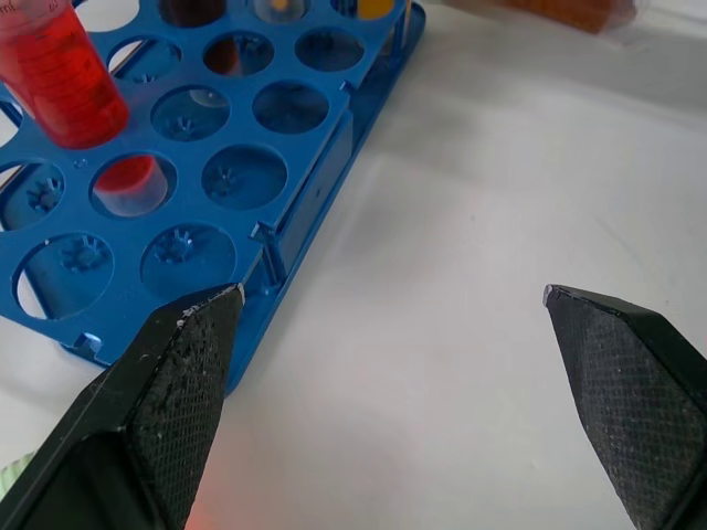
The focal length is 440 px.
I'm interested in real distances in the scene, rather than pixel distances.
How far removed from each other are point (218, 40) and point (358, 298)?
12.3 centimetres

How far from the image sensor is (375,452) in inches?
6.01

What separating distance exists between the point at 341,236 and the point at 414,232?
1.27 inches

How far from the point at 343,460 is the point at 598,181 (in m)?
0.173

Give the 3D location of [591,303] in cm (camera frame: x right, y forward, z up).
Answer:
(4.6, 8.3, -0.7)

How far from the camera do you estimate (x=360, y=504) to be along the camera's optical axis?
0.145 m

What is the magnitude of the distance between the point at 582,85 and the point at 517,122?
0.051 metres

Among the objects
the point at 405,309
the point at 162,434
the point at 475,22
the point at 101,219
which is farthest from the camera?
the point at 475,22

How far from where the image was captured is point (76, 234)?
14.1cm

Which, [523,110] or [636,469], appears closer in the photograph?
[636,469]

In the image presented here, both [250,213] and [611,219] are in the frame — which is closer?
[250,213]

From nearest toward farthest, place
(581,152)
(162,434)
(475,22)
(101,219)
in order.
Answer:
(162,434) → (101,219) → (581,152) → (475,22)

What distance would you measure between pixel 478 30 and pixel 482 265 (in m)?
0.159

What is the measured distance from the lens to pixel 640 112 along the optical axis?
0.231 metres

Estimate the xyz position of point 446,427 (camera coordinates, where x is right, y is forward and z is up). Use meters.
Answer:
(0.034, 0.157, -0.058)

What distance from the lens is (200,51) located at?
17.5 cm

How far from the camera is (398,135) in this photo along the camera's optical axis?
21.9 centimetres

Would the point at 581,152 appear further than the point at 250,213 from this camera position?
Yes

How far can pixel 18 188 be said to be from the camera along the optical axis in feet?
0.600

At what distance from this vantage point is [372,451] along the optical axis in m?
0.153

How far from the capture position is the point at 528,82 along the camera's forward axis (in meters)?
0.239

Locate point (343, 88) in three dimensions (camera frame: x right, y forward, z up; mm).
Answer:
(-4, 169, 69)

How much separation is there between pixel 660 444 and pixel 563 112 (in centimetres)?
20.7
